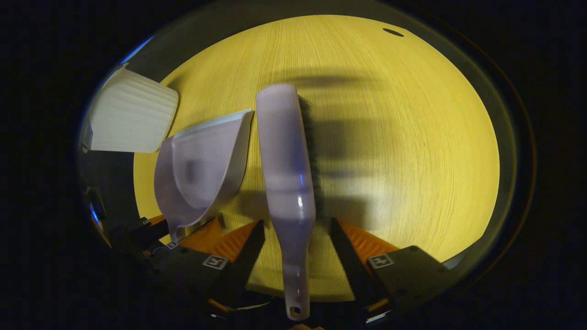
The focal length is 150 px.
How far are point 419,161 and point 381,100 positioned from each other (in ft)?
0.252

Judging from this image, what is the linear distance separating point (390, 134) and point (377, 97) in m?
0.043

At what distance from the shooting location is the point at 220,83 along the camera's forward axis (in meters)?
0.144

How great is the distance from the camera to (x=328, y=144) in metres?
0.124

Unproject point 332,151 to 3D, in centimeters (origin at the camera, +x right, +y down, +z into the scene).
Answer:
(3.3, -1.7, 12.3)

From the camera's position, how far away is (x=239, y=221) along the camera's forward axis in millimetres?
148

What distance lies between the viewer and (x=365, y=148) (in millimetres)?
116

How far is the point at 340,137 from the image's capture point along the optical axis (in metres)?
0.121

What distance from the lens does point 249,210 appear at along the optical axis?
0.144 metres

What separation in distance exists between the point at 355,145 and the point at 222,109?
0.151 meters

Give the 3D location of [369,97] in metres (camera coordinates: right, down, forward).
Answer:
(0.072, -0.076, 0.111)

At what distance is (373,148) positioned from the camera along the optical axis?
11.5 centimetres

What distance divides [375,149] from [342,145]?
0.031 m

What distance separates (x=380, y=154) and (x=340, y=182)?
47 mm

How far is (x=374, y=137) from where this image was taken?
0.113 meters

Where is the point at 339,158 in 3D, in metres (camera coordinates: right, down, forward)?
(0.039, -0.010, 0.122)

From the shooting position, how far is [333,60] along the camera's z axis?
113 millimetres
